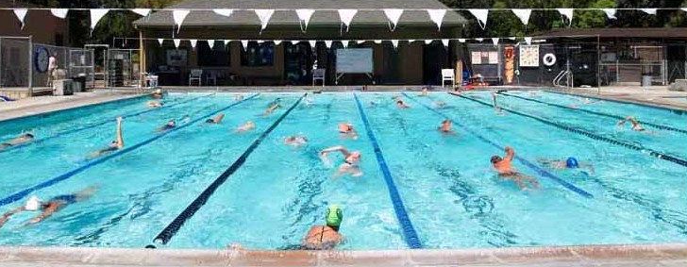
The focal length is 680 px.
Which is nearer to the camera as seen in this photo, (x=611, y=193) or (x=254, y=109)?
(x=611, y=193)

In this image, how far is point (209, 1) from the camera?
104 feet

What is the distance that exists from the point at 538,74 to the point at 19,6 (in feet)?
71.4

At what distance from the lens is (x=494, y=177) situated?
7.71m

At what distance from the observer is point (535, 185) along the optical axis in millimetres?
7215

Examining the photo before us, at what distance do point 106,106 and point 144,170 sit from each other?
909 cm

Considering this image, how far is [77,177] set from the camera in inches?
309

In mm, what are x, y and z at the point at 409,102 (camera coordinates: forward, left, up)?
(19072, -1837, 873)

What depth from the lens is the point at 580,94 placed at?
20.1 meters

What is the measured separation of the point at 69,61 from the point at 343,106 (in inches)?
374

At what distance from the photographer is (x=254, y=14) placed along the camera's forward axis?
27.2 metres

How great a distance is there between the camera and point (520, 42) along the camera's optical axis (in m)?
26.7

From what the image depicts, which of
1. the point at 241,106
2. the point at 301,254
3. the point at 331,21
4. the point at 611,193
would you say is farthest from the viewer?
the point at 331,21

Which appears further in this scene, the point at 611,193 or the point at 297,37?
the point at 297,37

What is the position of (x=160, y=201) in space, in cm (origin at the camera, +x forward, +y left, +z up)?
(664, 178, -66)

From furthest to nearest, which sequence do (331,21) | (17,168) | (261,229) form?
(331,21), (17,168), (261,229)

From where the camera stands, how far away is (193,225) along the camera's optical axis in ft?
18.2

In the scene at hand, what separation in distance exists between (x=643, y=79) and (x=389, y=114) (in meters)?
15.4

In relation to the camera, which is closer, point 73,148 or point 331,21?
point 73,148

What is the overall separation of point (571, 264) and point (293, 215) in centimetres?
299

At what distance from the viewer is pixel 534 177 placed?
304 inches

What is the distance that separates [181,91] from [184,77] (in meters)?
4.08

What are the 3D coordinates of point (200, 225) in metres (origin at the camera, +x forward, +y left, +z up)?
(5.57, 1.17, -0.76)
